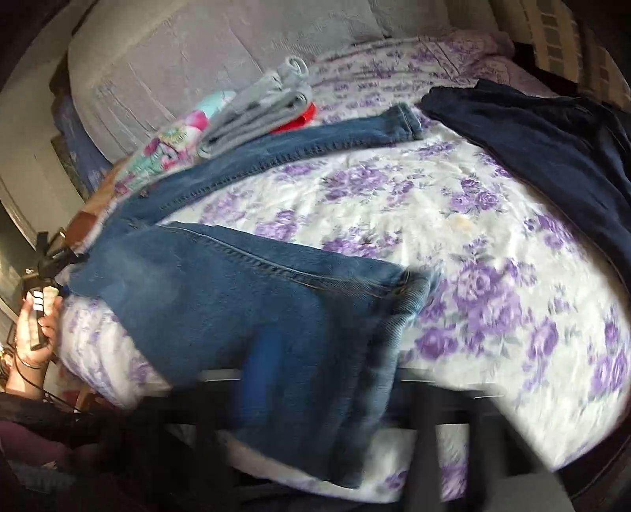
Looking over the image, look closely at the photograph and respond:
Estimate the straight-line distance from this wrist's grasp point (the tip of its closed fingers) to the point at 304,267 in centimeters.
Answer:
4.5

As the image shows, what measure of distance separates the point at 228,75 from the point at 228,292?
960 mm

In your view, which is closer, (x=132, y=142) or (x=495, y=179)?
(x=495, y=179)

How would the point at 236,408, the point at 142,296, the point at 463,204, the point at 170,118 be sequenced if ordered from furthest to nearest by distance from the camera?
the point at 170,118, the point at 142,296, the point at 463,204, the point at 236,408

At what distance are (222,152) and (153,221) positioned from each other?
205 millimetres

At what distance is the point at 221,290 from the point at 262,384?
83 millimetres

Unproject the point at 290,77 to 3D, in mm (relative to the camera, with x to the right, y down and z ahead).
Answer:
(-47, -342, 335)

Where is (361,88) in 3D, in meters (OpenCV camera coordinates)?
(0.110, -0.441, 0.468)

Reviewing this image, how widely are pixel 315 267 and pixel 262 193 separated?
0.14m

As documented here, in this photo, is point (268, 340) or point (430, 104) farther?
point (430, 104)

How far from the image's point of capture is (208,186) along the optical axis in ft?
0.99

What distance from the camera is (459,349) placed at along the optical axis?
9.7cm

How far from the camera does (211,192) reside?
0.32 meters

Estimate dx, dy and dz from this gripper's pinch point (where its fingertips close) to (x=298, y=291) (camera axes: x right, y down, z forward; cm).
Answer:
(-1.2, -2.3, 1.2)

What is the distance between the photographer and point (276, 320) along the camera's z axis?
134 millimetres

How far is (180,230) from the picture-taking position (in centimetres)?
21.9

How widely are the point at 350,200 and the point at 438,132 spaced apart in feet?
0.54

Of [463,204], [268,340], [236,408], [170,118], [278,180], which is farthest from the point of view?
[170,118]

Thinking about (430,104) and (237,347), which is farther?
(430,104)

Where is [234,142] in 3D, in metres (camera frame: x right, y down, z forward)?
(-0.159, -0.243, 0.405)

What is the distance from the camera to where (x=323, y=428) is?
0.297 feet

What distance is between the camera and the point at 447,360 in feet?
0.32

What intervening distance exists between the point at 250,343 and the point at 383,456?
0.09m

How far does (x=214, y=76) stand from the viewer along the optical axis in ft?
2.19

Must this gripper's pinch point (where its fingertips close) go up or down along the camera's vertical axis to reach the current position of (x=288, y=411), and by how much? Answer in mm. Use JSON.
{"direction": "down", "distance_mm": 31}

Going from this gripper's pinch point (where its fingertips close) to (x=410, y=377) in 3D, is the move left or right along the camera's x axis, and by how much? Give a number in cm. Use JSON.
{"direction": "right", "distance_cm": 3.8}

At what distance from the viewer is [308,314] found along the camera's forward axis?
130mm
